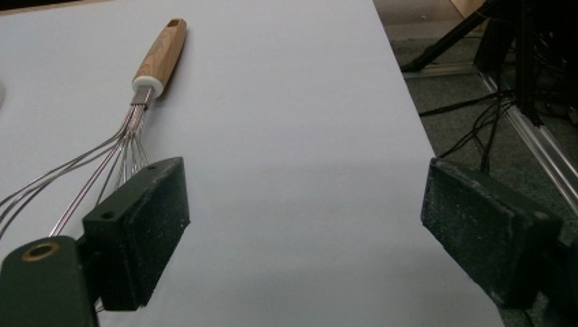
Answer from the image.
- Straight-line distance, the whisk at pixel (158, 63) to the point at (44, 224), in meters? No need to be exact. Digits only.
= 0.12
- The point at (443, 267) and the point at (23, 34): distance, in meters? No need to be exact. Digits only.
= 0.48
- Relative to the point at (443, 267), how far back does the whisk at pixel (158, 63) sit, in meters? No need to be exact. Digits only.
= 0.09
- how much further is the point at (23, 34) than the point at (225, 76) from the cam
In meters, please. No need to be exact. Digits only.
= 0.13
